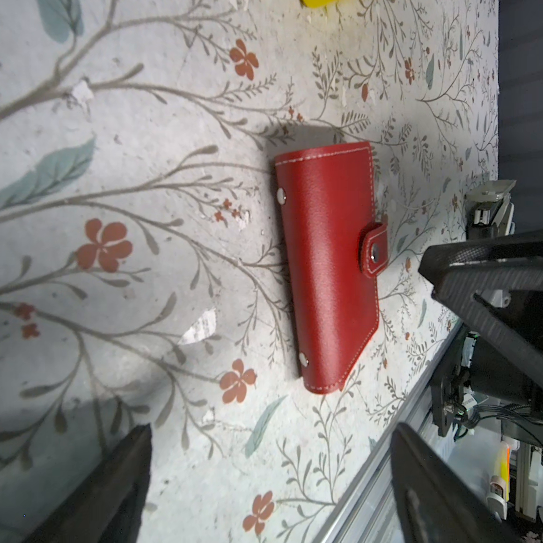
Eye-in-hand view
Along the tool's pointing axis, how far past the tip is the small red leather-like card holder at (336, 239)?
Close to 68 mm.
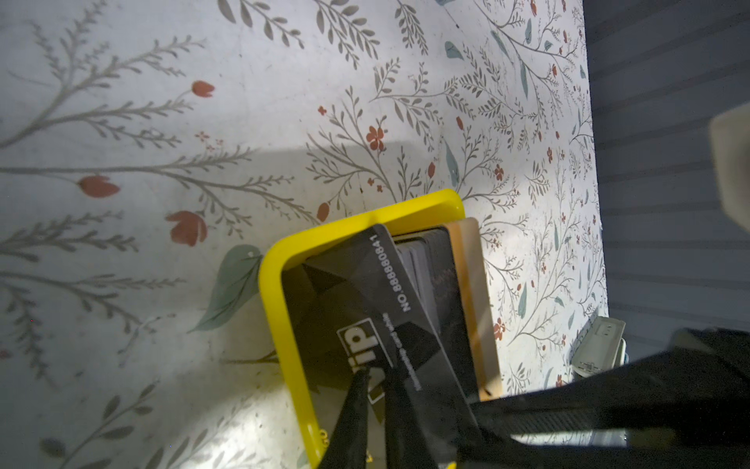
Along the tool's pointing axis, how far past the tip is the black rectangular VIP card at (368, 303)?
Close to 11 mm.
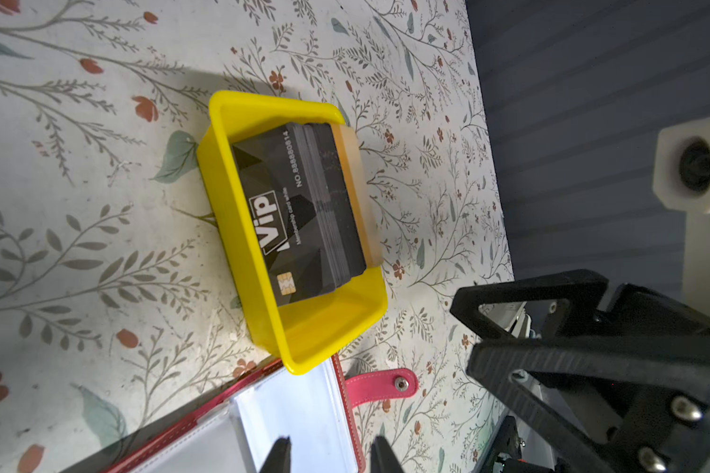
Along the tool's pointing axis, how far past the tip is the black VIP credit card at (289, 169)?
Close to 112 mm.
